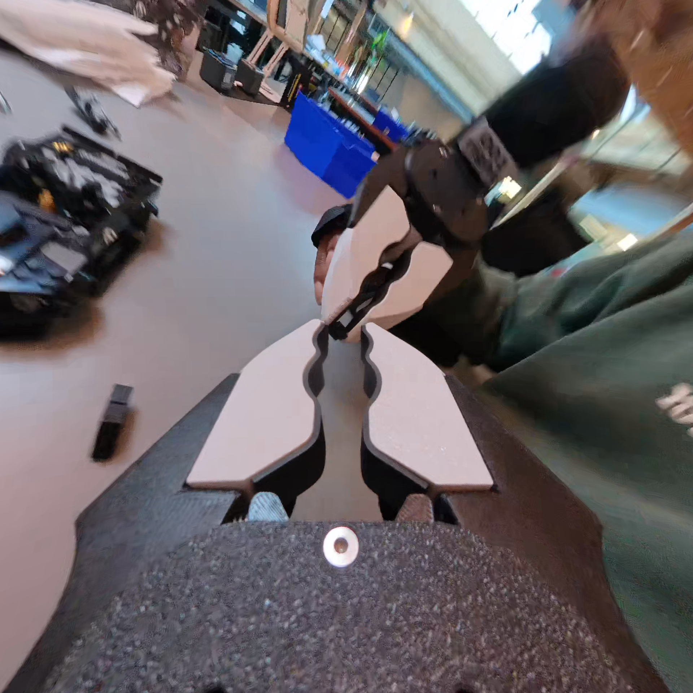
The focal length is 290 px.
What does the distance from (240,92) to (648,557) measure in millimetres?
1071

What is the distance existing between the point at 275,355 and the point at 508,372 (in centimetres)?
28.6

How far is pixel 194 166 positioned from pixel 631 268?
0.470 m

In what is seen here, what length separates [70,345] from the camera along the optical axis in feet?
0.493

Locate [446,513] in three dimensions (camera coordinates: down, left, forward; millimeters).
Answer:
(35, -21, 60)

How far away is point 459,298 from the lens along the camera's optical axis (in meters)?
0.331

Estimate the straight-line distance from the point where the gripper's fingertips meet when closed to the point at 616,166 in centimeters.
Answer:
727.7

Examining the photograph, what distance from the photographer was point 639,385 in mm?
211

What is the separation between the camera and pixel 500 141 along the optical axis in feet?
0.553

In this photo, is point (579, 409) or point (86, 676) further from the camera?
point (579, 409)

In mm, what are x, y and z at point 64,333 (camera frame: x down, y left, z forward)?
(-7, 148, 152)

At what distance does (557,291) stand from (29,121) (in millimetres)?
509

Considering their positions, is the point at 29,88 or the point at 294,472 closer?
the point at 294,472

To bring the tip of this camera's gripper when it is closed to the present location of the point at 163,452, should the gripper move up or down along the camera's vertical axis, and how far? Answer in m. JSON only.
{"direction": "down", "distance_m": 0.034}

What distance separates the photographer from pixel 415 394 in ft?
0.284

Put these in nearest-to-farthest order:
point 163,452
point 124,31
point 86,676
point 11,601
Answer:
1. point 86,676
2. point 163,452
3. point 11,601
4. point 124,31

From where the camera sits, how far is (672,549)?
15.0 cm

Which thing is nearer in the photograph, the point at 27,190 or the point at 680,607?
the point at 680,607

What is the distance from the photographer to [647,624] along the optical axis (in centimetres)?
14.2

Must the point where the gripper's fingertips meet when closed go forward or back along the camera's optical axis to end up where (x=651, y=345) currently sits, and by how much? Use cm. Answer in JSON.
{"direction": "forward", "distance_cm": 7.8}

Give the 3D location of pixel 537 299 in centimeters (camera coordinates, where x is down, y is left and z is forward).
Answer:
(-5.5, -22.3, 33.9)

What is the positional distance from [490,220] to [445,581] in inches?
111.55

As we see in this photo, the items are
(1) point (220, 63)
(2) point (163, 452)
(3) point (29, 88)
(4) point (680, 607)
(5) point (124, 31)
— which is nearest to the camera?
(2) point (163, 452)

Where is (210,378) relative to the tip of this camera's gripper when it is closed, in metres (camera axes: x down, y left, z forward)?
(0.030, 0.084, 0.040)

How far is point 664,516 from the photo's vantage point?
16.3cm

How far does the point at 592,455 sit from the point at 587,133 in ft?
0.671

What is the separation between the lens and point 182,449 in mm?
69
